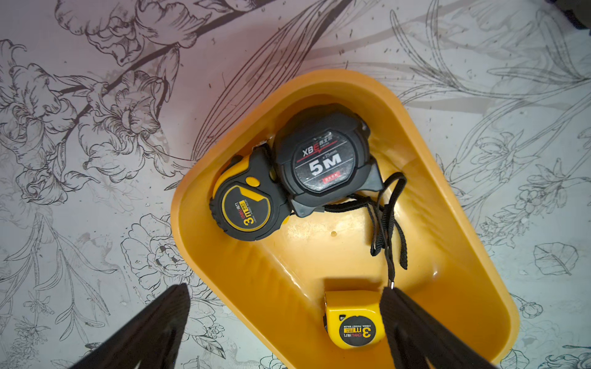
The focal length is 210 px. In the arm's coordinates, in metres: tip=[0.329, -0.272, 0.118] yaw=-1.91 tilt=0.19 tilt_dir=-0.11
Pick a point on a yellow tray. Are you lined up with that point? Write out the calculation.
Yellow tray: at (271, 277)
Going straight down, the gripper lands at: (292, 203)
Error right in the image ≈ -0.019 m
Error up in the image ≈ -0.066 m
Image right, in the arm's axes = (cos(yaw), sin(yaw)) = (cos(-1.91), sin(-1.91)) = (-0.333, -0.943)
Image up, in the arm's axes = (-sin(yaw), cos(yaw)) = (0.943, -0.333)
Move = error right × image right + error up × image up = -0.019 × (-0.333, -0.943) + (-0.066) × (0.943, -0.333) = (-0.056, 0.040) m
New position = tip + move = (0.329, -0.272) + (-0.056, 0.040) = (0.273, -0.232) m
Length of the move = √((-0.056)² + 0.040²) = 0.069 m
Lined up (within 0.02 m)? 0.069 ≥ 0.02, so no
